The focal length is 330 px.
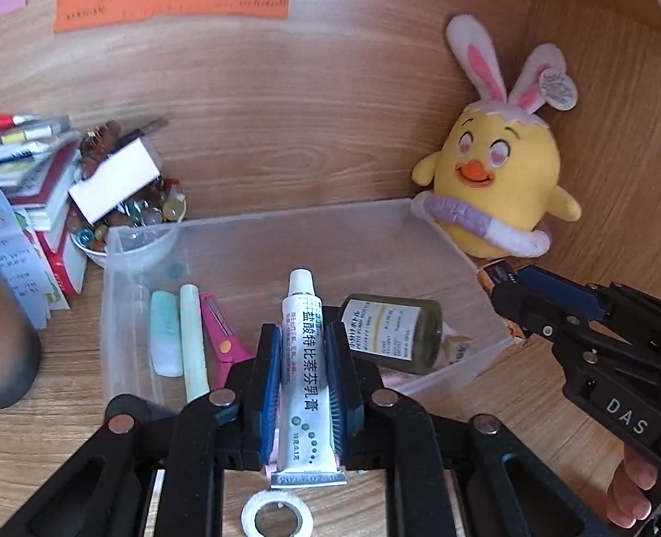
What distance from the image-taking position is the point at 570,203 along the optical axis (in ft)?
0.862

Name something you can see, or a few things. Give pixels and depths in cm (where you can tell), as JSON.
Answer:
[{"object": "dark glass bottle", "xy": [391, 333]}, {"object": "tape roll", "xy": [276, 519], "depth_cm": 15.7}, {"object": "clear plastic bin", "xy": [125, 280]}, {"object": "white ointment tube", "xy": [305, 366], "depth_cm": 11.3}]

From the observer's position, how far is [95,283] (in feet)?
0.813

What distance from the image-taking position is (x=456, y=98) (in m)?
0.360

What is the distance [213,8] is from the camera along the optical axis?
7.99 inches

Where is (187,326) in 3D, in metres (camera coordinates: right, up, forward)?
(-0.102, -0.043, 0.222)

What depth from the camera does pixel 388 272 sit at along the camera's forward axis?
328 millimetres

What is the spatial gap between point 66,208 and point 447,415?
0.348 m

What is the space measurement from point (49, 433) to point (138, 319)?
117mm

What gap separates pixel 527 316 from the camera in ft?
0.459

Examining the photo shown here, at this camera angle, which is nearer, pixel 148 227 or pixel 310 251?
pixel 148 227

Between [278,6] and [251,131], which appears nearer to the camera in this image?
[278,6]

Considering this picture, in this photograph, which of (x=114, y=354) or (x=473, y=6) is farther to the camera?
(x=473, y=6)

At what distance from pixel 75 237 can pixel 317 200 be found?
10.60 inches

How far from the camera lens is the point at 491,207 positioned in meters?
0.305

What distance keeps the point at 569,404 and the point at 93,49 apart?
541 mm

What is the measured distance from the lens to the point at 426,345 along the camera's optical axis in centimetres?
16.6

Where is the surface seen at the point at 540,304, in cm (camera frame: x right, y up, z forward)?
(10.0, -1.8, 13.6)
